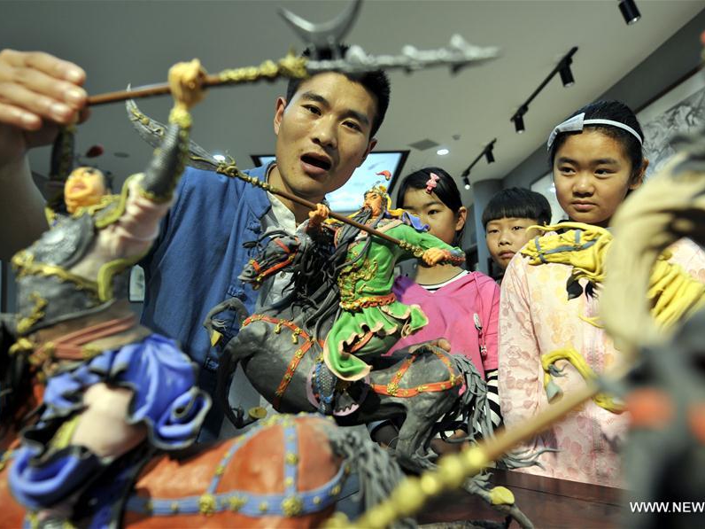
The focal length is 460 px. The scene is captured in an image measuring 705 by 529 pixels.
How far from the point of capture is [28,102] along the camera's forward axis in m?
0.65

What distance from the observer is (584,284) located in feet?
3.68

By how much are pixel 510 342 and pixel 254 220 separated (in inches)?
30.5

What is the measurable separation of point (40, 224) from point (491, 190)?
6019 mm

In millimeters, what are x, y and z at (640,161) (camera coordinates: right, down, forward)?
(794, -283, 1235)

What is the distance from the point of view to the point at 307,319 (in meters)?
1.18

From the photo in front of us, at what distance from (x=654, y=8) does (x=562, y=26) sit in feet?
1.93

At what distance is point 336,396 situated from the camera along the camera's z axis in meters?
1.12

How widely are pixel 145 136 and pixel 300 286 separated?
1.65ft

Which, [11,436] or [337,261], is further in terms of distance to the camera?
[337,261]

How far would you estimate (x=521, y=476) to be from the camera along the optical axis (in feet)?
3.69

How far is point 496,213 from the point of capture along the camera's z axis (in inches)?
90.4

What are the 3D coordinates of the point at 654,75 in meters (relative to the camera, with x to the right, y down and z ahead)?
(2.33, -1.45, 3.45)

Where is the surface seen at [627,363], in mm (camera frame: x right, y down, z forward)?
(254, 92, 415)

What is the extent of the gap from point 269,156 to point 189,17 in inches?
82.5

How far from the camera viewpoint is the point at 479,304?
1.84 metres

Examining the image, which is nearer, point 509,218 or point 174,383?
point 174,383

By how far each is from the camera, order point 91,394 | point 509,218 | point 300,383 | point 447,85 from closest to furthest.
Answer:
point 91,394
point 300,383
point 509,218
point 447,85

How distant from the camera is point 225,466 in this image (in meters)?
0.56

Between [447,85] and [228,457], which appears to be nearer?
[228,457]

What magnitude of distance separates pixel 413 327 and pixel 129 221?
79 centimetres

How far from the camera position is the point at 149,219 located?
57 cm

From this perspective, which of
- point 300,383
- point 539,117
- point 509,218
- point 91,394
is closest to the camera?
point 91,394
